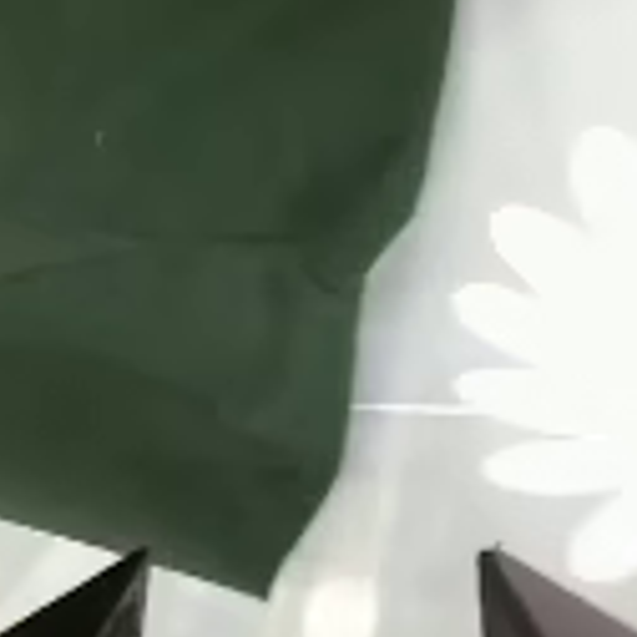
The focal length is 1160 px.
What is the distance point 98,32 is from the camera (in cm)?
23.9

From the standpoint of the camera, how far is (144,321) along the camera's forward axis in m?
0.280

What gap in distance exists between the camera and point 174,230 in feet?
0.851

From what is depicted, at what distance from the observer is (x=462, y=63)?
21.4 cm

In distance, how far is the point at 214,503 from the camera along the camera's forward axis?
0.304 m

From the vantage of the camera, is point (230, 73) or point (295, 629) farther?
point (295, 629)

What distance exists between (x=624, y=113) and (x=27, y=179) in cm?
13.9

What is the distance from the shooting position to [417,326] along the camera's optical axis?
25.4cm

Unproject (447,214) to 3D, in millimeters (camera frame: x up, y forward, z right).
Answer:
(21, 234, 26)

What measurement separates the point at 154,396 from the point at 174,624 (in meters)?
0.112

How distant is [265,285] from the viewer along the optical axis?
10.16 inches

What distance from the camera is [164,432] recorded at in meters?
0.300

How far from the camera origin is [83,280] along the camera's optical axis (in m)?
0.282

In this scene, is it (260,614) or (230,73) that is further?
(260,614)

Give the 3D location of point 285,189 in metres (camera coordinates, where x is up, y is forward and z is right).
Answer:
(0.027, 0.242, -0.007)

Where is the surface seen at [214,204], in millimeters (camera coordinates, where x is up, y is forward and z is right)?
(25, 251, -22)

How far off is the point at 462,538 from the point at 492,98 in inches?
4.81

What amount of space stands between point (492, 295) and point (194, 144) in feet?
0.230

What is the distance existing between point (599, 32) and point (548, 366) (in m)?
0.074

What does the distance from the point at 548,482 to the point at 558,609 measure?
0.102 m

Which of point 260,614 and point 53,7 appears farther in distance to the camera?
point 260,614
